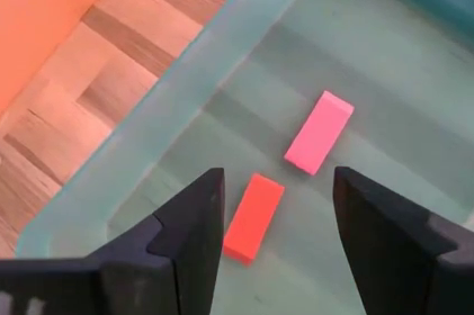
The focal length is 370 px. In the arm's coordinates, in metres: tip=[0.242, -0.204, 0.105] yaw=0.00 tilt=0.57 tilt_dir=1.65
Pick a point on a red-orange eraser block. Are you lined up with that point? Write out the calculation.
Red-orange eraser block: at (262, 192)
Spot straight below the gripper: (277, 189)
Offset right in the picture ≈ -0.008 m
Offset up in the picture ≈ -0.001 m
Picture right, in the arm's axes = (cos(yaw), sin(yaw)) = (cos(0.00), sin(0.00)) = (1.000, 0.000)
Picture up, in the arm's axes = (-sin(yaw), cos(yaw)) = (0.000, 1.000)
Move = offset right × picture right + offset up × picture up = -0.008 × (1.000, 0.000) + (-0.001) × (0.000, 1.000) = (-0.008, -0.001) m
Goal = tip + move = (0.242, -0.204) + (-0.008, -0.001) = (0.234, -0.205) m
Distance to move = √((-0.008)² + (-0.001)²) = 0.008 m
Lined up (within 0.02 m)? 0.008 < 0.02, so yes
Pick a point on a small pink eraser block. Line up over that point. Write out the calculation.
Small pink eraser block: at (325, 123)
Spot straight below the gripper: (277, 189)
Offset right in the picture ≈ 0.030 m
Offset up in the picture ≈ 0.040 m
Picture right, in the arm's axes = (cos(yaw), sin(yaw)) = (cos(0.00), sin(0.00)) = (1.000, 0.000)
Picture up, in the arm's axes = (-sin(yaw), cos(yaw)) = (0.000, 1.000)
Move = offset right × picture right + offset up × picture up = 0.030 × (1.000, 0.000) + 0.040 × (0.000, 1.000) = (0.030, 0.040) m
Goal = tip + move = (0.242, -0.204) + (0.030, 0.040) = (0.272, -0.164) m
Distance to move = √(0.030² + 0.040²) = 0.050 m
Lined up to begin with (within 0.02 m)? 0.050 ≥ 0.02, so no
